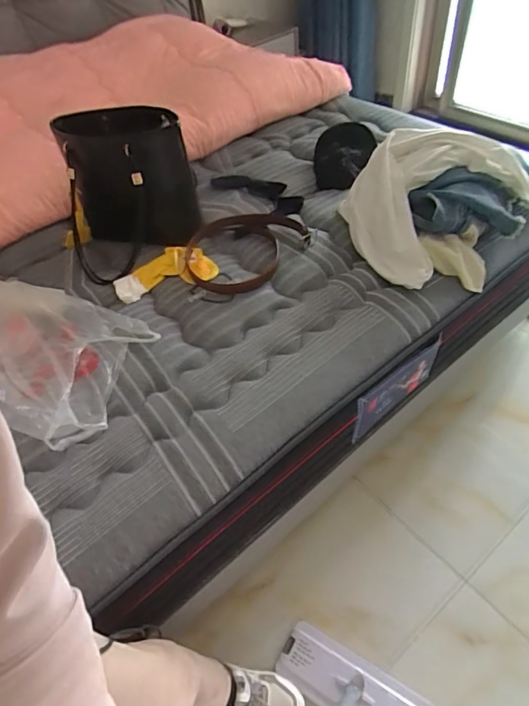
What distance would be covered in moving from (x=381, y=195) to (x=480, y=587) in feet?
2.977

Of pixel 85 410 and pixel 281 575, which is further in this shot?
pixel 281 575

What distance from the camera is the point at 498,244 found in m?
0.980

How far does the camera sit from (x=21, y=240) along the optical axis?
47.72 inches

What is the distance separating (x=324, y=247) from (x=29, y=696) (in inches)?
38.54

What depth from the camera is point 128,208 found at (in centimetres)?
108.6

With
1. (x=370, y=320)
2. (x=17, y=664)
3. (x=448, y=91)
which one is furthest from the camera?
(x=448, y=91)

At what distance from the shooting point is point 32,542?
0.214 metres

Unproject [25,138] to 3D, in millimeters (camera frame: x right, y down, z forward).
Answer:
(-711, -639, 1395)

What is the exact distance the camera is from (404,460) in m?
1.223

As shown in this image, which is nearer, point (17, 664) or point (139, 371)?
point (17, 664)

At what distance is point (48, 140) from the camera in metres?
1.299

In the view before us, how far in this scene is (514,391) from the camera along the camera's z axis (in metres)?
1.300

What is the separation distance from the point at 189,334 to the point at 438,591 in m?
0.802

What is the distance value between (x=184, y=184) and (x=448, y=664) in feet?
3.821

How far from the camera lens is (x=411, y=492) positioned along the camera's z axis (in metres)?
1.174

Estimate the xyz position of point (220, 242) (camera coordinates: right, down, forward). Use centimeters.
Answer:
(-10.6, -26.9, 112.6)

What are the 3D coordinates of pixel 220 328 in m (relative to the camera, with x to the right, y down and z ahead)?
(-0.088, -0.049, 0.922)

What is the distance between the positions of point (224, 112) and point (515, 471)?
1.317 metres

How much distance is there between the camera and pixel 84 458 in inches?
30.70

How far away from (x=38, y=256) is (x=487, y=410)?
1.284 m

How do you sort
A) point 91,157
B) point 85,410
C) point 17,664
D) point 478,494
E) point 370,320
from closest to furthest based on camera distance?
point 17,664
point 85,410
point 370,320
point 91,157
point 478,494

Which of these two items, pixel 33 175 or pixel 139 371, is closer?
pixel 139 371
